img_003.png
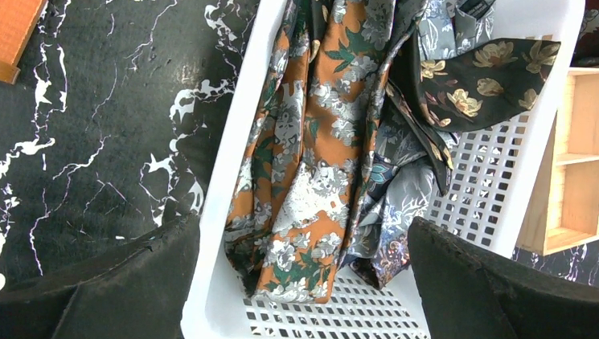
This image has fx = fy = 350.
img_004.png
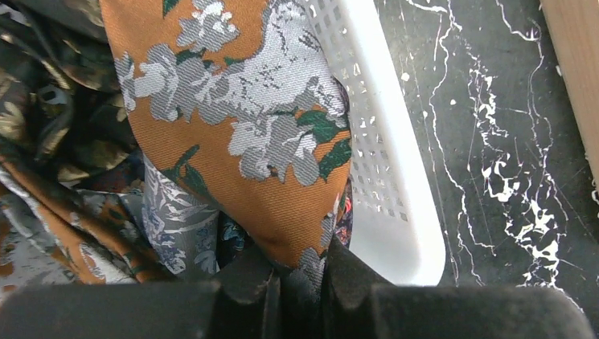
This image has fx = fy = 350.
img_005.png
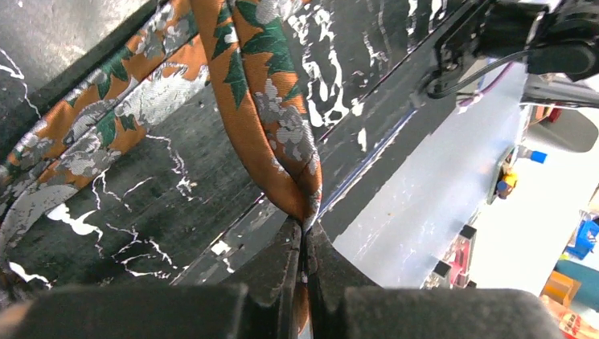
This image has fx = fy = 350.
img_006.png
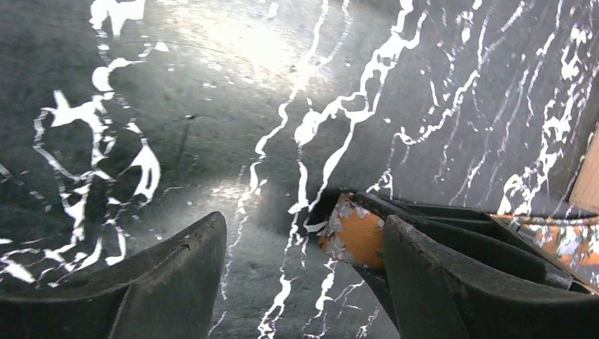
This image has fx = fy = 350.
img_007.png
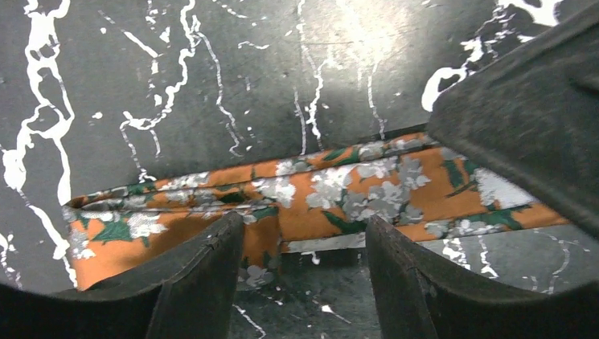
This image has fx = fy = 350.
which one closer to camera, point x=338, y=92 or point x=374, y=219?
Point x=374, y=219.

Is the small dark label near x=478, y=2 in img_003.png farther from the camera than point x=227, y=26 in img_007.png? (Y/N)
Y.

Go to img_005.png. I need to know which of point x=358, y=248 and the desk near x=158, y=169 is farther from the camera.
Point x=358, y=248.

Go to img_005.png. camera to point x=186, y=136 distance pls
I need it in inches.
7.8 inches.

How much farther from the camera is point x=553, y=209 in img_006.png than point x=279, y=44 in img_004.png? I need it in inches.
10.6 inches.

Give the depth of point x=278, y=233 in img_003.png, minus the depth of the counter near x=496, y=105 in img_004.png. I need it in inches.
-2.3 inches.

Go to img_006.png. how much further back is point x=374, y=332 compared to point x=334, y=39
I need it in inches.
3.3 inches.

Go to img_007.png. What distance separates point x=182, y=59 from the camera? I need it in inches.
6.4 inches.

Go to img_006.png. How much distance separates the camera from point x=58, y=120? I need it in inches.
5.8 inches.

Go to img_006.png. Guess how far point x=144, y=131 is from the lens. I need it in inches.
6.4 inches.

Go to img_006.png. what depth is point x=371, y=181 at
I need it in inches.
9.1 inches.

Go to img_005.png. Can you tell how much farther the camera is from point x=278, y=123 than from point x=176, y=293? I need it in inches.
3.3 inches.

